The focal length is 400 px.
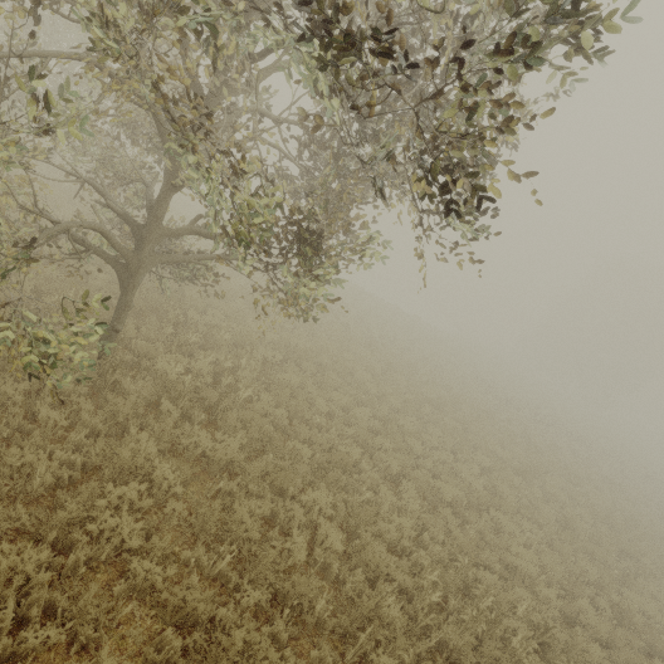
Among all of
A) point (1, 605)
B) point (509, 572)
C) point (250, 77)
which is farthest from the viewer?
point (509, 572)

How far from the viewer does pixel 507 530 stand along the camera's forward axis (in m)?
10.1

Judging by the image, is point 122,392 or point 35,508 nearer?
point 35,508

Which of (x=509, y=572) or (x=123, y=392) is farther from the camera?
(x=509, y=572)

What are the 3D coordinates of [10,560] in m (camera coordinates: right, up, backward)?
(-2.94, -2.09, -3.49)

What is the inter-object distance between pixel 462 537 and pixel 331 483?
10.0 ft

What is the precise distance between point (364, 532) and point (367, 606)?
5.35 ft

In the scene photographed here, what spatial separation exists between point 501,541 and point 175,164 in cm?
1047

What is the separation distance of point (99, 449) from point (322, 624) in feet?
12.3

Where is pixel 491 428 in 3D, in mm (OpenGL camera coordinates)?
(6973, -4271, -18178)

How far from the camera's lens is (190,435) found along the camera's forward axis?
22.3 ft

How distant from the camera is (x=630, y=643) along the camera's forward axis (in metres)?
8.70

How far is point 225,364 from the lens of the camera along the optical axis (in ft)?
30.4

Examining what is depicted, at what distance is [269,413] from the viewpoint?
9.04 metres

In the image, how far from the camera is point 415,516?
8.36m

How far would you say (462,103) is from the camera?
8.88 ft

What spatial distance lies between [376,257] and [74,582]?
480cm

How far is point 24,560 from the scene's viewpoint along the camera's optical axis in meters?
3.60

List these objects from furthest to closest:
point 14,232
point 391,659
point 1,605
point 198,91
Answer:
point 198,91 > point 14,232 > point 391,659 > point 1,605

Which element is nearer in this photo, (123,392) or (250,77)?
(250,77)

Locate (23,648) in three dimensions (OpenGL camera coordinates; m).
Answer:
(-2.68, -2.75, -3.31)
